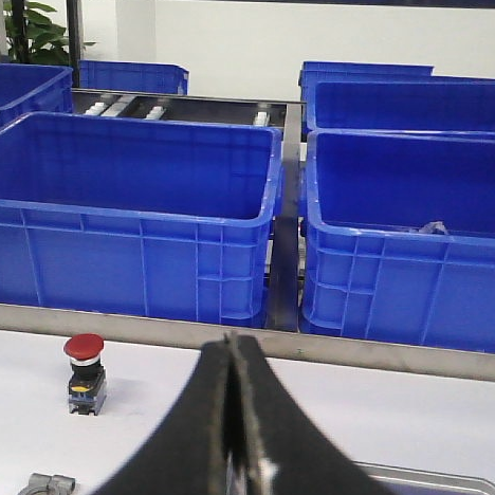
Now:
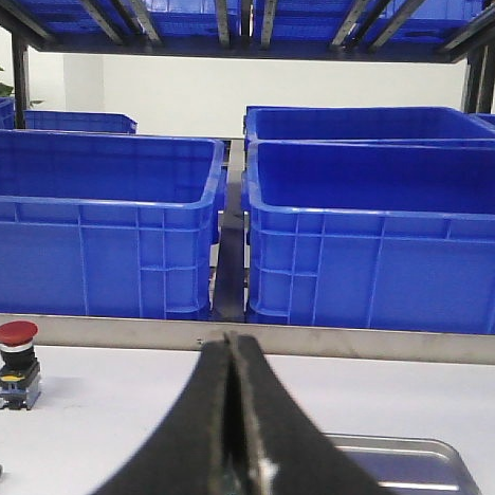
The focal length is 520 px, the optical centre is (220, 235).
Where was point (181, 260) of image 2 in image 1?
[238, 271]
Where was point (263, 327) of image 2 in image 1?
[315, 337]
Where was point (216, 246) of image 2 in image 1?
[270, 243]
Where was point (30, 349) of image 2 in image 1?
[97, 362]
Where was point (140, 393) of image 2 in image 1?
hidden
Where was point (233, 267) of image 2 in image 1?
[286, 267]
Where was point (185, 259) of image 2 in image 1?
[242, 271]
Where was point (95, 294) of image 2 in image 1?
[155, 295]
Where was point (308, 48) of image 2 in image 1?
out of view
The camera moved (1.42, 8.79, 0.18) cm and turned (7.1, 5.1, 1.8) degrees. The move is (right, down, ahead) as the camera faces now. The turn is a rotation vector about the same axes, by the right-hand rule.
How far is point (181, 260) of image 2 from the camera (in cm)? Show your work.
In image 1: (238, 271)
Lens distortion: small
With the camera's turn undone = (238, 271) rotated by (-7.1, -5.1, -1.8) degrees = (194, 337)
Shift in y = 337 - 260 = 77 px
Pixels from centre = 337 - 235 = 102 px
Depth = (focal length * move down - pixels from centre * move ahead) / shift = (520 * 8.79 - 102 * 0.18) / 77 = (4570.8 - 18.36) / 77 = 4552.44 / 77 = 59.1 cm
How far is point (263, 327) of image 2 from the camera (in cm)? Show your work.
In image 1: (315, 337)
Lens distortion: small
With the camera's turn undone = (315, 337) rotated by (-7.1, -5.1, -1.8) degrees = (274, 402)
Shift in y = 402 - 327 = 75 px
Pixels from centre = 402 - 235 = 167 px
Depth = (focal length * move down - pixels from centre * move ahead) / shift = (520 * 8.79 - 167 * 0.18) / 75 = (4570.8 - 30.06) / 75 = 4540.74 / 75 = 60.5 cm
